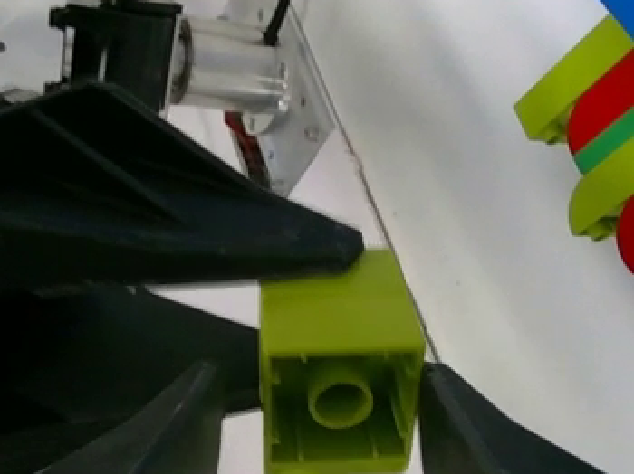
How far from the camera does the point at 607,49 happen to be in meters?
0.279

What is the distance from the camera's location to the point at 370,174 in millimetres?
464

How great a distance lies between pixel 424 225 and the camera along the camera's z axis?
41.6 centimetres

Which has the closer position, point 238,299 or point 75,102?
point 75,102

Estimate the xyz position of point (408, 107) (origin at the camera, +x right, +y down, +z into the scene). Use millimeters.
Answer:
(55, -77, 430)

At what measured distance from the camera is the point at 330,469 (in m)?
0.150

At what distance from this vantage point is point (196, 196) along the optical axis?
165mm

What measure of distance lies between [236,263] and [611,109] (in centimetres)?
19.1

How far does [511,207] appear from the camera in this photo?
0.360 metres

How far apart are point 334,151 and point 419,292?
127 millimetres

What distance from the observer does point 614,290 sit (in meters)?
0.307

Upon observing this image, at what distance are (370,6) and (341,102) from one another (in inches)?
2.56

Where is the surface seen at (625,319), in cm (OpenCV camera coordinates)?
(13.3, 3.6, 30.3)

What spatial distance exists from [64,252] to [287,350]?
46 mm

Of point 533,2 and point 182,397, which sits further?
point 533,2

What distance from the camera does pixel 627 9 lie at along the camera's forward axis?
0.211 meters

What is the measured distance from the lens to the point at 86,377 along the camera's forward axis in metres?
0.167

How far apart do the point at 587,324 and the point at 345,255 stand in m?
0.204

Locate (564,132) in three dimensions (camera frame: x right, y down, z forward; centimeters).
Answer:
(10.6, -4.5, 30.6)

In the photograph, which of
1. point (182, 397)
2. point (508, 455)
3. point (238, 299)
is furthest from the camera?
point (238, 299)

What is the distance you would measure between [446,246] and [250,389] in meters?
0.249

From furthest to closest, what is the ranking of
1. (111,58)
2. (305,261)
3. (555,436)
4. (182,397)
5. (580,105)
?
(111,58)
(555,436)
(580,105)
(305,261)
(182,397)

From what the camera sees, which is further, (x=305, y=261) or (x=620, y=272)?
(x=620, y=272)
